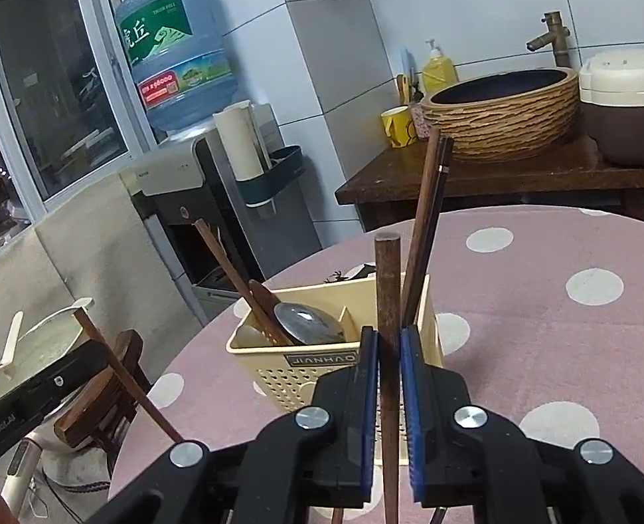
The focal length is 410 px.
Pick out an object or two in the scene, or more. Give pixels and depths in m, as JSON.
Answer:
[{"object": "metal spoon", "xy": [308, 324], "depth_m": 0.293}]

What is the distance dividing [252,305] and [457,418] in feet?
0.830

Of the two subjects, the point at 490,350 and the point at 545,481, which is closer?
the point at 545,481

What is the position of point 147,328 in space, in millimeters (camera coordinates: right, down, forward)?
(-526, 201, 1129)

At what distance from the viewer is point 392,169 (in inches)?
38.76

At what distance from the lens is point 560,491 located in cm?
6.1

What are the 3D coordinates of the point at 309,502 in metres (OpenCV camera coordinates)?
(-0.004, 0.047, 0.071)

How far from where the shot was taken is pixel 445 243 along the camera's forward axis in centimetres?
59.9

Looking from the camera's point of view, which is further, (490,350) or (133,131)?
(133,131)

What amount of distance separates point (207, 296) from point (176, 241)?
18.7 cm

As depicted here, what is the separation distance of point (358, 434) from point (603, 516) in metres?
0.051

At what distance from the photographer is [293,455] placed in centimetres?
7.2

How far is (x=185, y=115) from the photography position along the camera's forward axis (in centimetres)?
93.0

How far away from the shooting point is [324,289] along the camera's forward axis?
1.035 feet

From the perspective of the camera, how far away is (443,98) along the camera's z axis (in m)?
0.933

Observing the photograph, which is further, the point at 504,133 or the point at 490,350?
the point at 504,133

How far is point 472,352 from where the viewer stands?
0.396m

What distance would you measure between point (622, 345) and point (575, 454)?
345 mm
